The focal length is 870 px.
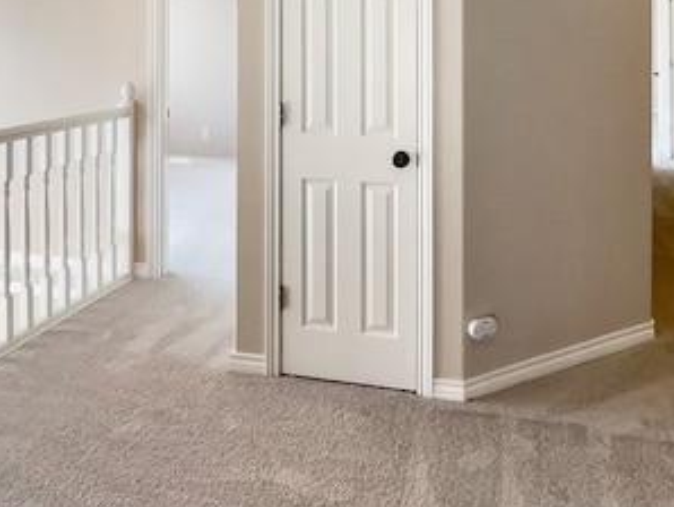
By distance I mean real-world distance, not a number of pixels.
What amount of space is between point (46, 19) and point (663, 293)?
389 centimetres

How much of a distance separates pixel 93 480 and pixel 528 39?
7.67 ft

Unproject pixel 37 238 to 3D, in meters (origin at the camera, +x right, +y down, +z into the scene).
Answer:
(-1.74, -0.09, 4.94)

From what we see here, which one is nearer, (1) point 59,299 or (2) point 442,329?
(2) point 442,329

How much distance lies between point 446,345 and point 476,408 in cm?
26

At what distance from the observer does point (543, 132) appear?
3649 millimetres

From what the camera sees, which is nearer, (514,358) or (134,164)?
(514,358)

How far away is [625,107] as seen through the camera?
397 centimetres

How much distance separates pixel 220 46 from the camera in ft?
32.5

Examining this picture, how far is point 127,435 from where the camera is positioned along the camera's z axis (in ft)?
9.80

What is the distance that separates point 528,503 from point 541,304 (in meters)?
1.26

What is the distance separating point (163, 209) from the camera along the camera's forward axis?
16.7 ft

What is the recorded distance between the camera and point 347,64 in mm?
3411

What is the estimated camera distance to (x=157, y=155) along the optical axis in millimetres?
4974

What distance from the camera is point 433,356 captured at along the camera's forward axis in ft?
11.4

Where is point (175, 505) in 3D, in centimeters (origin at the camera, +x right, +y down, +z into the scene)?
(-47, 71, 253)

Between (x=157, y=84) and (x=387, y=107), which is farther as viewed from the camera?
(x=157, y=84)

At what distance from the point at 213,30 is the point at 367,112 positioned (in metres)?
6.96

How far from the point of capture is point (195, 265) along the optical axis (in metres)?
5.43

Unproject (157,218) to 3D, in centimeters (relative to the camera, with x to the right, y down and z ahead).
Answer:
(-106, -21, 506)

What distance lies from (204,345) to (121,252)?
4.22 ft
